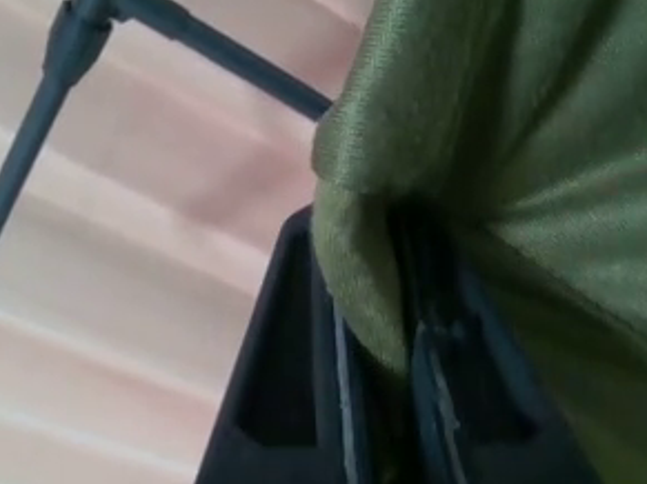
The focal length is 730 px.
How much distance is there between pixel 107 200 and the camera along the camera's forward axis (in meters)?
0.75

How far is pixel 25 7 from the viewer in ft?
2.08

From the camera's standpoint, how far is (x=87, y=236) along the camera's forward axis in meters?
0.77

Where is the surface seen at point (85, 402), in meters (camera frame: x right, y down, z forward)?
(-0.304, 0.205, 0.907)

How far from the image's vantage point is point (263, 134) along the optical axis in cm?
71.9

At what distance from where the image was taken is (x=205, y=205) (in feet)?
2.51

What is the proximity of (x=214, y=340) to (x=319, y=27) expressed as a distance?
398 millimetres

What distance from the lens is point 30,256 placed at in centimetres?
77.5

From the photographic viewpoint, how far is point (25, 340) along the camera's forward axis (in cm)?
83.7

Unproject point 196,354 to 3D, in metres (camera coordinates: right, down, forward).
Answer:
(-0.157, 0.138, 0.880)

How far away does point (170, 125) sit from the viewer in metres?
0.71

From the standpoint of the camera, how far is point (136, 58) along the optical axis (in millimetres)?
666

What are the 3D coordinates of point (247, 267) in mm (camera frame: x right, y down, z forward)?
(-87, 29, 818)
